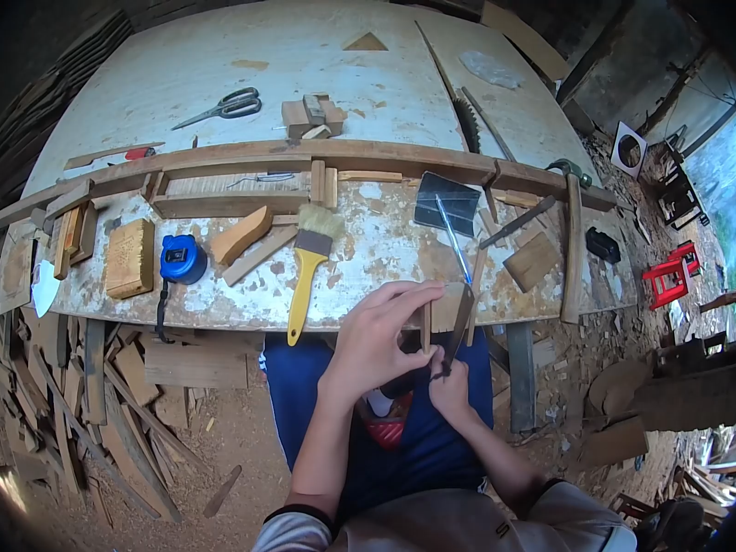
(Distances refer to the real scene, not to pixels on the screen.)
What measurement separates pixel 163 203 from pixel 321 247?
241 millimetres

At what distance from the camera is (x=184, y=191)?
1.113 feet

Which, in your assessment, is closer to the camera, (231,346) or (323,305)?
(323,305)

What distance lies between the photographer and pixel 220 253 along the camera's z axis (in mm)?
314

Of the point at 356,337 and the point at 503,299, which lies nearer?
the point at 356,337

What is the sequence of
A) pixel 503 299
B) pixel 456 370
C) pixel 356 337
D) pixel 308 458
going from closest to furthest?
pixel 356 337 < pixel 308 458 < pixel 503 299 < pixel 456 370

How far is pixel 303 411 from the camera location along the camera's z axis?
414 mm

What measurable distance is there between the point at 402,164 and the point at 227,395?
1.033 meters

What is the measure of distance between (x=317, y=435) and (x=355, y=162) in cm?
37.7

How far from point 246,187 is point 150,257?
0.179 meters

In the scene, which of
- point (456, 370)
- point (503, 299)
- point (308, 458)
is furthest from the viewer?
point (456, 370)

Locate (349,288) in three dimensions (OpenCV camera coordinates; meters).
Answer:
(-0.023, 0.016, 0.358)

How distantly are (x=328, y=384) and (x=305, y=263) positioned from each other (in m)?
0.147

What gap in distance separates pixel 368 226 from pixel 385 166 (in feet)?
0.321

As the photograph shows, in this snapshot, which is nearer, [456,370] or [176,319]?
[176,319]

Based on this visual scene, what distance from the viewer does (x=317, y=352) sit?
41.6 centimetres

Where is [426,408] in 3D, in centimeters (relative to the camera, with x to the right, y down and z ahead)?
(12.1, 27.4, 53.2)

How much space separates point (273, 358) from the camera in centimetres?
43.8

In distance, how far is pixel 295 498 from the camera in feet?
1.073

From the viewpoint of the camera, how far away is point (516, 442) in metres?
1.046

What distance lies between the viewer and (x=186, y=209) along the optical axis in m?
0.330

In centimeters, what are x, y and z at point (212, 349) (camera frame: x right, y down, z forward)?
(-59.1, 27.9, 93.6)

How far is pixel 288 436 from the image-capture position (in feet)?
1.399
